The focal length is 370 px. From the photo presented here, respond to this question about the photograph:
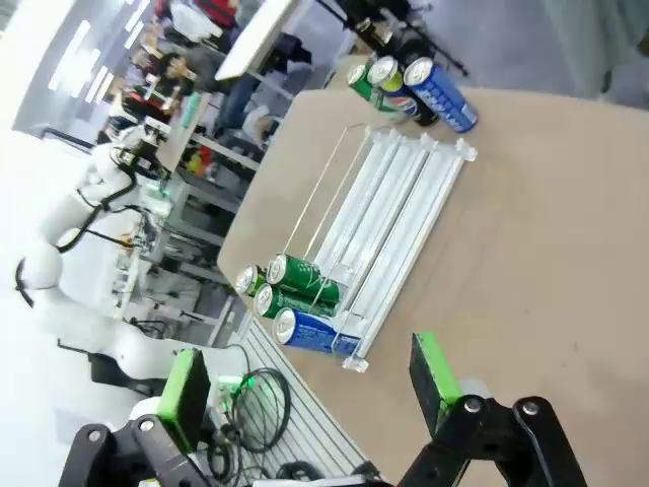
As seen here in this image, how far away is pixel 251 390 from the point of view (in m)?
0.982

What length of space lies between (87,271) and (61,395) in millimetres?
1124

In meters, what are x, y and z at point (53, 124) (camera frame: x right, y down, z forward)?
(-3.152, -1.484, 3.281)

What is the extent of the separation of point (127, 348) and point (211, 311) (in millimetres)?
2297

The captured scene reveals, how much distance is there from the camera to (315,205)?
78.3 cm

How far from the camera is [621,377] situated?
0.273 m

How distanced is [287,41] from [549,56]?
222.0 cm

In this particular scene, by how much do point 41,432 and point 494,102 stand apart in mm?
3395

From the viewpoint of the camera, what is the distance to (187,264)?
2.565 m

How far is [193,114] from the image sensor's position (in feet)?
7.134

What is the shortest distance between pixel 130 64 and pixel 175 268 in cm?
311.6

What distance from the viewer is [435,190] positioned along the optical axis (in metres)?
0.542

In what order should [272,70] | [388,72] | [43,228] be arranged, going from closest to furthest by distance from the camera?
[388,72], [43,228], [272,70]

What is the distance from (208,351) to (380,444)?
0.676 metres

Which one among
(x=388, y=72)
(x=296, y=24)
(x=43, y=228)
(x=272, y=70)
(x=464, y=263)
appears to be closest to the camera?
(x=464, y=263)

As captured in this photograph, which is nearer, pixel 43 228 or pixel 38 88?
pixel 43 228

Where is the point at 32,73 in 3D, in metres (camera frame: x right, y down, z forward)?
(-2.767, -1.693, 2.397)

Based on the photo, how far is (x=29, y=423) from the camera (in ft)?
6.640

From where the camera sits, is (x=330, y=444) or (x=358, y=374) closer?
(x=358, y=374)

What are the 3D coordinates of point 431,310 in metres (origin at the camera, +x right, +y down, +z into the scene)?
(0.146, 0.080, 0.489)

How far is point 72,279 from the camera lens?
2.502 m

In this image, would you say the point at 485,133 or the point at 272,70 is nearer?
the point at 485,133

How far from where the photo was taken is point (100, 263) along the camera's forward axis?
261.4 centimetres
